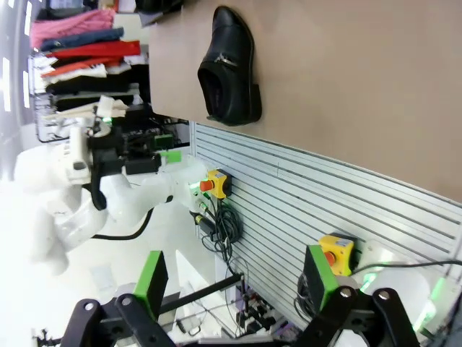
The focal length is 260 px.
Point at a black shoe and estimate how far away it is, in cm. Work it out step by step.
Position in the image: (233, 100)
Endpoints: (198, 69), (253, 62)
Span in pixels = sqrt((253 - 198)^2 + (69 - 62)^2) = 55 px
Real span ≈ 10.7 cm
Depth = focal length * real span / span in pixels = 260 * 10.7 / 55 = 50.6 cm
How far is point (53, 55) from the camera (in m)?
1.400
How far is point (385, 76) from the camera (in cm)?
28.6
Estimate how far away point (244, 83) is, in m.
0.468
